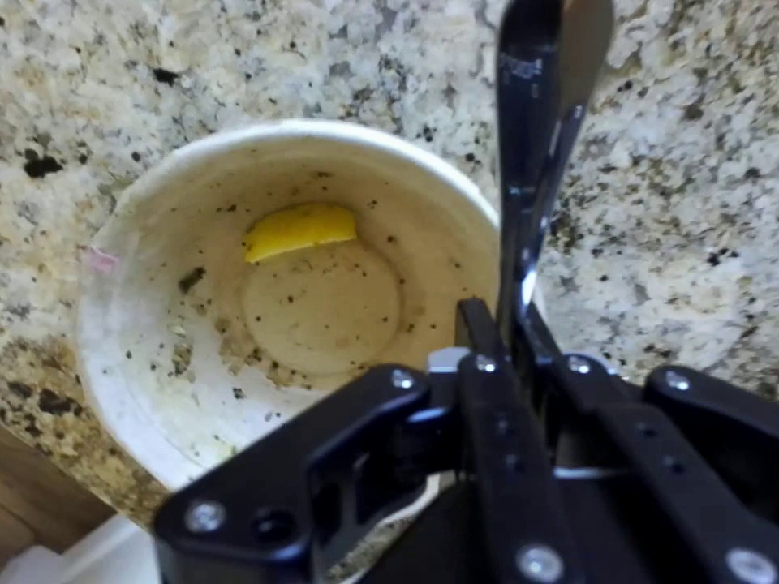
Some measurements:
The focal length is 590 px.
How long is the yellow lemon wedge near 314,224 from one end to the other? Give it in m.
~0.055m
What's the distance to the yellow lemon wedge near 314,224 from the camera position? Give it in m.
~0.283m
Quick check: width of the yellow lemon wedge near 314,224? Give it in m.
~0.021m
